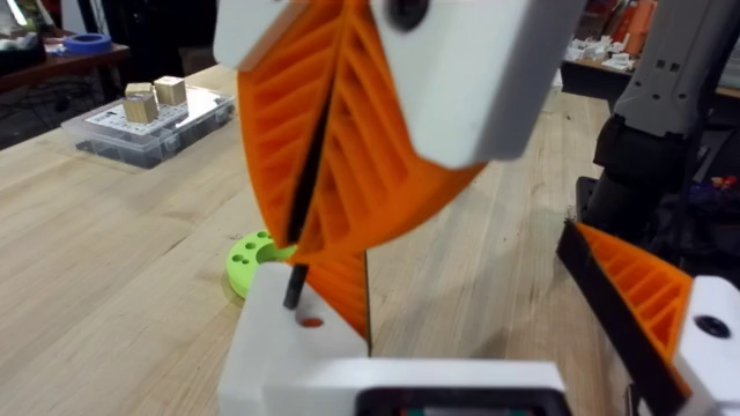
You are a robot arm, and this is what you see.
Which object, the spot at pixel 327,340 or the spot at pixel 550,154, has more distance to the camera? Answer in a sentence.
When the spot at pixel 327,340 and the spot at pixel 550,154 are compared by camera distance, the farther is the spot at pixel 550,154.
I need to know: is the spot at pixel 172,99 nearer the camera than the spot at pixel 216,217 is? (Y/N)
N
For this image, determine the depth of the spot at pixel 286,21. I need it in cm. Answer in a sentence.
The spot at pixel 286,21 is at a depth of 11.6 cm.
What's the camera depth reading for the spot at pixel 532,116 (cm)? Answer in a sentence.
The estimated depth of the spot at pixel 532,116 from the camera is 9.3 cm.
